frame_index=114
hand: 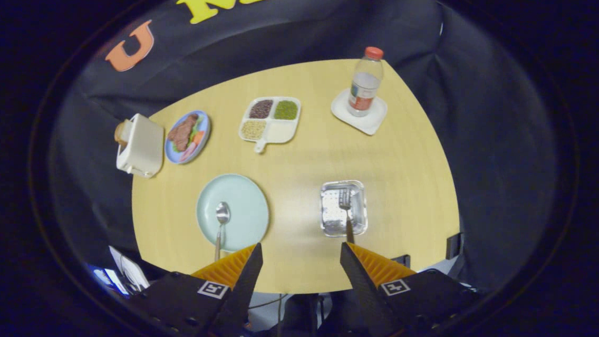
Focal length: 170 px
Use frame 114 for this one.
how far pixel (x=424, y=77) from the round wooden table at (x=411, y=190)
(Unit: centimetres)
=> I'd say 83.6 centimetres.
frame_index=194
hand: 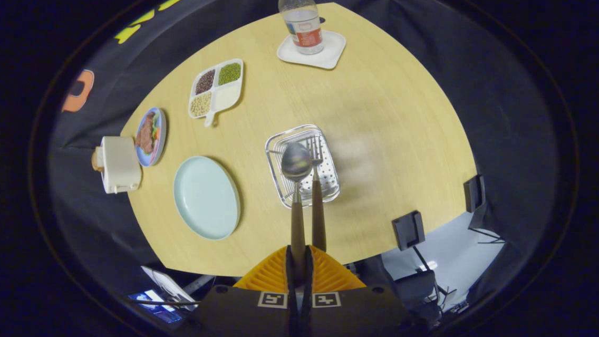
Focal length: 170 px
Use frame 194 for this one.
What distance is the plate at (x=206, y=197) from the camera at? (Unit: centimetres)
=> I'd say 33.8 centimetres.
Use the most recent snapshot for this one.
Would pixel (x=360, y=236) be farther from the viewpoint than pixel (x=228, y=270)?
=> no
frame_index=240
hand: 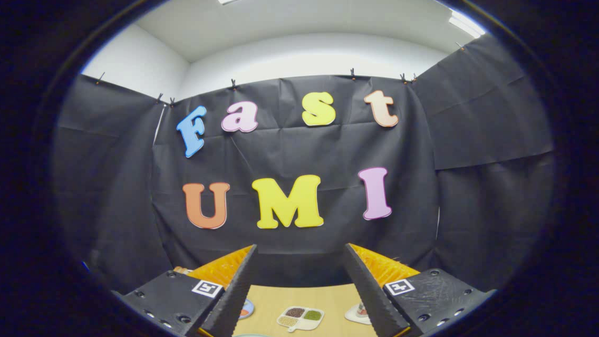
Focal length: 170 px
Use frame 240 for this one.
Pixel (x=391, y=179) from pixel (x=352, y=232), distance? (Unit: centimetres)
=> 36.8 centimetres
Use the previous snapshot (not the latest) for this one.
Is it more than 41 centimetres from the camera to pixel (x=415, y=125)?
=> no
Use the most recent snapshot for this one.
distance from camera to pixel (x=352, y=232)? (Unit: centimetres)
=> Close to 75.5 centimetres.
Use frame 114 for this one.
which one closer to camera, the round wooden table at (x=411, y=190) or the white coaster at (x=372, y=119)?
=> That's the round wooden table.
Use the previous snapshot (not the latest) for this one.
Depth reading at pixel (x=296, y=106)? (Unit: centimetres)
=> Depth: 30.1 centimetres.
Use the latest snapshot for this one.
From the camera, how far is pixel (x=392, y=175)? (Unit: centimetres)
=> The depth is 78.9 centimetres.
